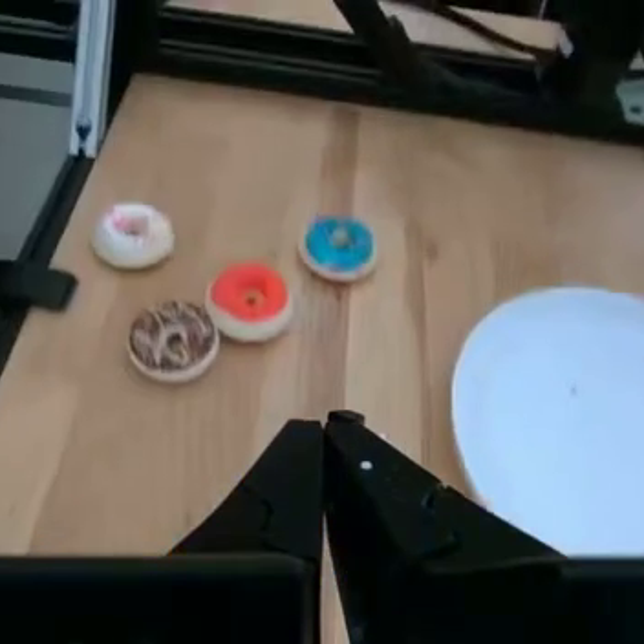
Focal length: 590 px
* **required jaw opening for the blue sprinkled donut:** 0.044 m
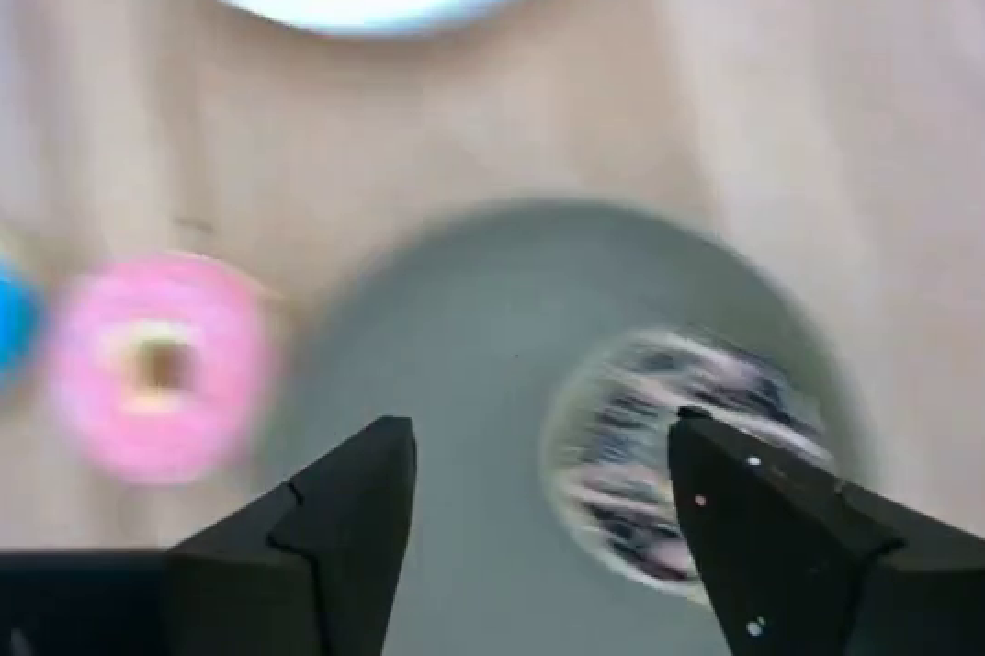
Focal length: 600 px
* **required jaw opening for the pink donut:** 0.080 m
